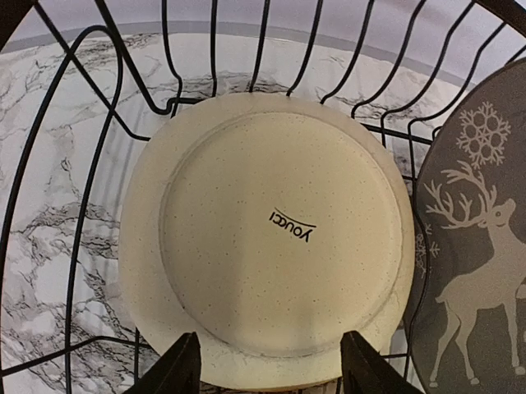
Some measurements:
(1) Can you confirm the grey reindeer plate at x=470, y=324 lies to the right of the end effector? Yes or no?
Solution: yes
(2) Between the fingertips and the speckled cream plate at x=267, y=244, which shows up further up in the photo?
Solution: In the photo, the speckled cream plate at x=267, y=244 appears further up.
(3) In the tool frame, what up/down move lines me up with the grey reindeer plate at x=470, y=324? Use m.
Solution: Go 0.034 m down.
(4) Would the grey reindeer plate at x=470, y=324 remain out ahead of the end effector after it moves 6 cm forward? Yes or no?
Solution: no
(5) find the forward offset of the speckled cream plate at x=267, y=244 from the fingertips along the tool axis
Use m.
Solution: Around 0.055 m to go.
